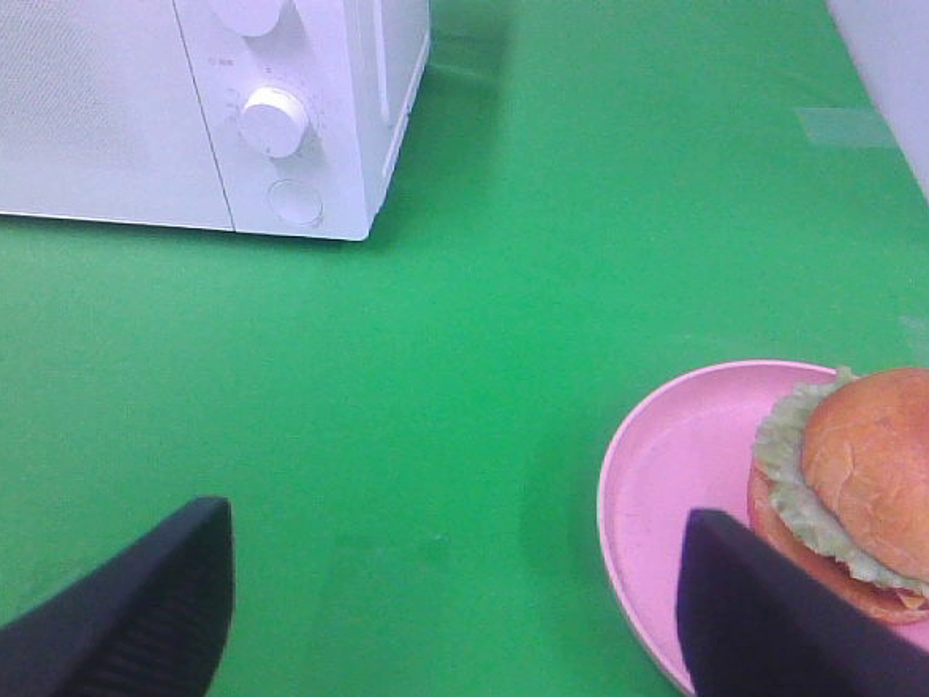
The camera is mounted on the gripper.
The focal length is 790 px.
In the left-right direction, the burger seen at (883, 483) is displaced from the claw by 17.7 centimeters to the right.
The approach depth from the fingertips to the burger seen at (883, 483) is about 18.4 centimeters.
